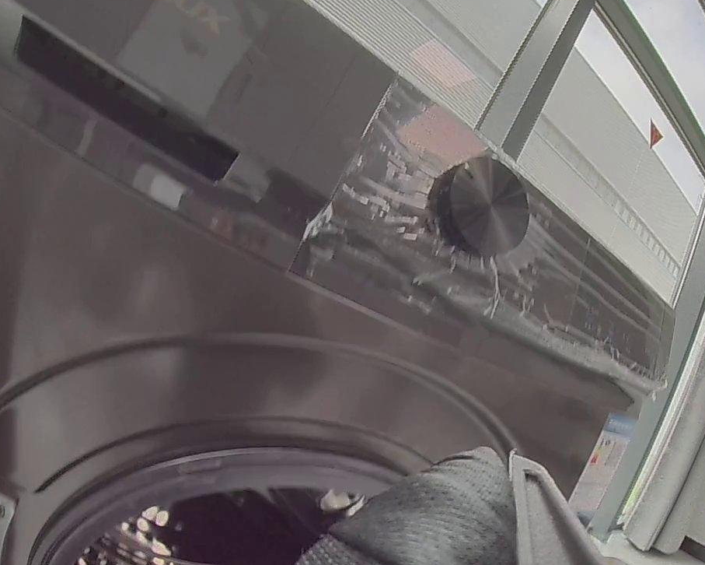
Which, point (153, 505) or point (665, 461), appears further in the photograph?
point (665, 461)

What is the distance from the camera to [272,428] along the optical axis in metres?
0.228

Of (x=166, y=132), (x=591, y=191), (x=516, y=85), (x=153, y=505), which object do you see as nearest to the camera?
(x=166, y=132)

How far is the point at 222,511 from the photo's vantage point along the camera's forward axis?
534 millimetres

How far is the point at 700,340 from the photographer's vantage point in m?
1.531

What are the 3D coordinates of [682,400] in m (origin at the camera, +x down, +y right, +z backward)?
(0.647, 1.583, -1.523)

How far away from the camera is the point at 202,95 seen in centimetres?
16.8

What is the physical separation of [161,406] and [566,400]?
0.275 meters

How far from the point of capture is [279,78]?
0.591 feet

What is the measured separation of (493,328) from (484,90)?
1.098 m

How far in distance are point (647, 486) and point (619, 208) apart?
142.7 centimetres

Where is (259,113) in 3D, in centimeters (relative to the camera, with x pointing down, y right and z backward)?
(-7.4, -4.5, -17.8)

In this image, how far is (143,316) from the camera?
0.190 metres

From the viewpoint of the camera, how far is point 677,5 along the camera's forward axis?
1.211 m

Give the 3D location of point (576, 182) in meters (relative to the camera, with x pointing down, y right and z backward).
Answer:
(-0.356, 0.775, -1.245)

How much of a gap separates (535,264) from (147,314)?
222mm

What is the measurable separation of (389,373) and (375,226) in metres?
0.087

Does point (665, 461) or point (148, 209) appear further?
point (665, 461)

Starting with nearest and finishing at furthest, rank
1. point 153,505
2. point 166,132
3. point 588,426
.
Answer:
1. point 166,132
2. point 153,505
3. point 588,426

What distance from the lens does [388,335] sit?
0.226 metres

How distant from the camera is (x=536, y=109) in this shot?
0.979 meters

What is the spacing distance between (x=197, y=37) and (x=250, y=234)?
9.2 cm
